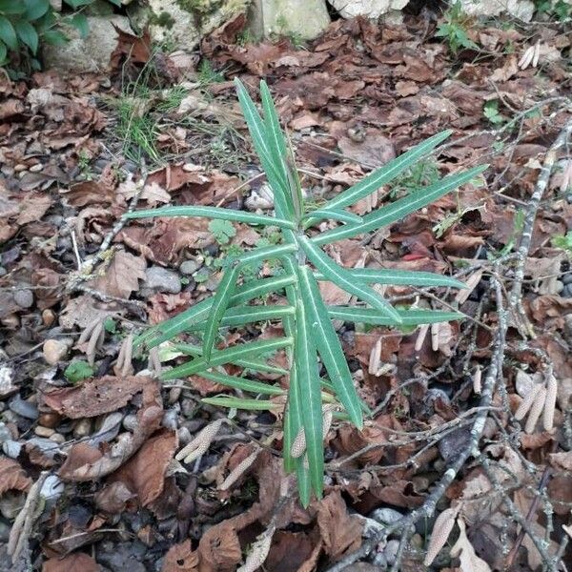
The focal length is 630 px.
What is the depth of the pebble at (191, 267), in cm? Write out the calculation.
Edge pixels: (179, 267), (200, 267)
True span: about 2.3 cm
Span in the image = 200 - 179 = 21 px
Distance = focal length * true span / span in the image = 630 * 2.3 / 21 = 69.0 cm
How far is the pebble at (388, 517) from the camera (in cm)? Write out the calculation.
Edge pixels: (374, 510), (398, 520)
True span: about 2.1 cm
Span in the image = sqrt((398 - 374)^2 + (520 - 510)^2) = 26 px
Distance = focal length * true span / span in the image = 630 * 2.1 / 26 = 50.9 cm
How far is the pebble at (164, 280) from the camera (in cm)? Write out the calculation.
Edge pixels: (144, 278), (181, 285)
True span: about 4.0 cm
Span in the image = sqrt((181 - 144)^2 + (285 - 278)^2) = 38 px
Distance = focal length * true span / span in the image = 630 * 4.0 / 38 = 66.3 cm
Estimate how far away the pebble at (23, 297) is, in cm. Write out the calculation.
Edge pixels: (23, 288), (23, 308)
True span: about 2.1 cm
Span in the image = 308 - 288 = 20 px
Distance = focal length * true span / span in the image = 630 * 2.1 / 20 = 66.2 cm
